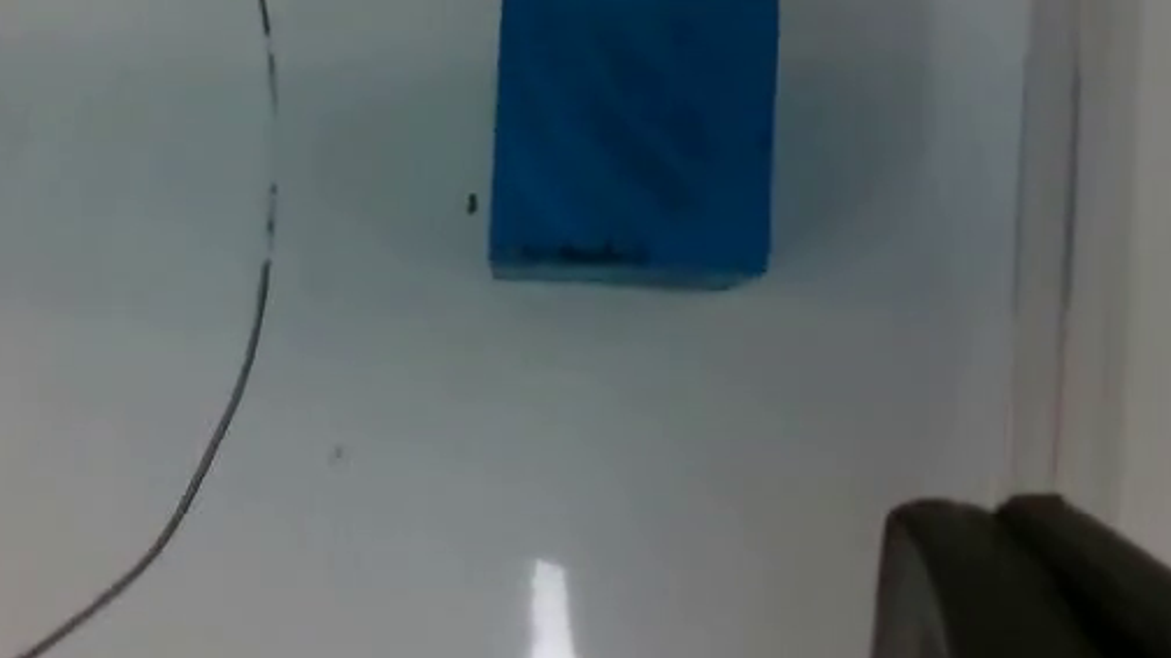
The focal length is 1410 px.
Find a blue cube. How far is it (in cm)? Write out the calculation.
Position in the image: (635, 91)
Edge pixels: (495, 129), (773, 140)
Size in pixels = sqrt((773 - 495)^2 + (140 - 129)^2) = 278 px
Physical size: about 4.8 cm
Distance from the camera = focal length * physical size / size in pixels = 1410 * 4.8 / 278 = 24.3 cm
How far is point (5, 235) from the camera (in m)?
0.307
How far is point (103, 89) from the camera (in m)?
0.310
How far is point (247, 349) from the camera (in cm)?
29.9
